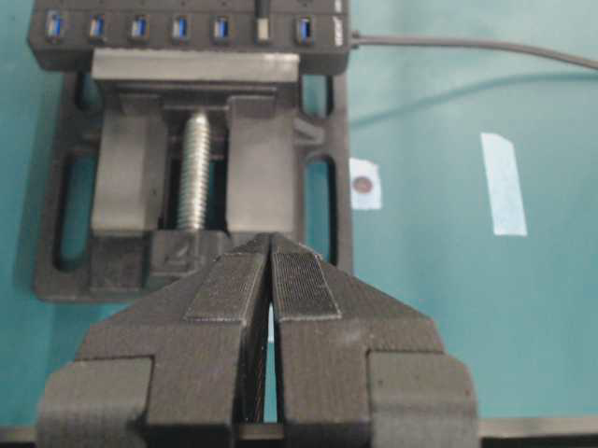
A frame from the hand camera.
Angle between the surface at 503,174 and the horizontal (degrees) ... 0
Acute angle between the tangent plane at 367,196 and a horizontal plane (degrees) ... 1
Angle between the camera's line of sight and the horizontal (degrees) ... 69
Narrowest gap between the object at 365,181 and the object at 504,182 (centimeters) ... 5.9
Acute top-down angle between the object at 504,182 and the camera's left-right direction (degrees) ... 89
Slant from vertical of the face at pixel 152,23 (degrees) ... 88
